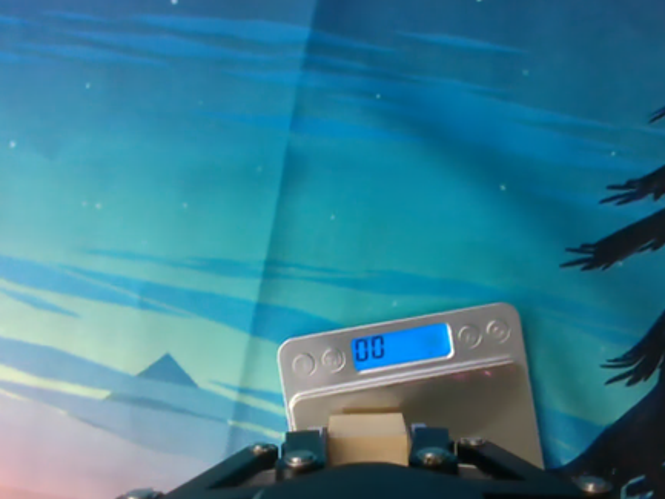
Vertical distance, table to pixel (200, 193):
0.000 metres.
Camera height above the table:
0.302 metres.
